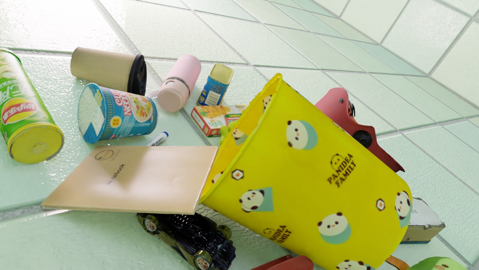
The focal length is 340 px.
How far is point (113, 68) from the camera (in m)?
0.651
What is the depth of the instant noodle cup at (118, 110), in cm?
59.4
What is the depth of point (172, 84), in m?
0.757
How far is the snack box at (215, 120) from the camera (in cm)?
77.8
